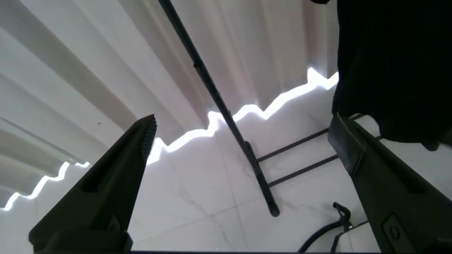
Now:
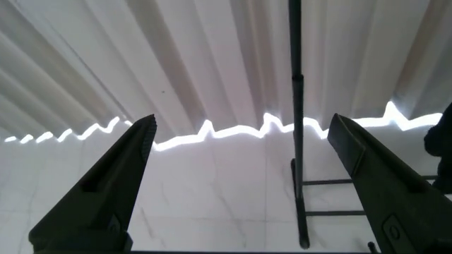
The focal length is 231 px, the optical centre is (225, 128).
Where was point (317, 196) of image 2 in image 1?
[273, 167]
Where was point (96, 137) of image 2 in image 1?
[48, 190]
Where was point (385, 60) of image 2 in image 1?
[286, 32]
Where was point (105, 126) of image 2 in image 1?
[56, 175]
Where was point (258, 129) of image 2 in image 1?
[206, 128]
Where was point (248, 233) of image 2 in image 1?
[225, 223]
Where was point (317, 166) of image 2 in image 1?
[266, 142]
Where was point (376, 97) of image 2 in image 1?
[295, 67]
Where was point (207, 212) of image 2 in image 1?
[182, 219]
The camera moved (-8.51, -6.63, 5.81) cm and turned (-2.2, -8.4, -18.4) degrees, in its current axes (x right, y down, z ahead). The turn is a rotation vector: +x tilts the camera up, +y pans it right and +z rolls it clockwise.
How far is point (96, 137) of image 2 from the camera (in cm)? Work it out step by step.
In image 1: (48, 190)
Lens distortion: small
Corrected for the turn = (48, 190) rotated by (2.2, 8.4, 18.4) degrees = (89, 127)
Parallax in y = 127 - 137 = -10 px
Pixels from centre = 127 - 128 = -1 px
Depth = (focal length * move down - pixels from centre * move ahead) / parallax = (231 * (-6.63) - (-1) * 5.81) / (-10) = (-1531.53 - (-5.81)) / (-10) = -1525.72 / (-10) = 152.6 cm
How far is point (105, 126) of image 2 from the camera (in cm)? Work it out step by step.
In image 1: (56, 175)
Lens distortion: small
Corrected for the turn = (56, 175) rotated by (2.2, 8.4, 18.4) degrees = (99, 117)
Parallax in y = 117 - 126 = -9 px, too small to triangulate
Estimated depth: about 154.8 cm
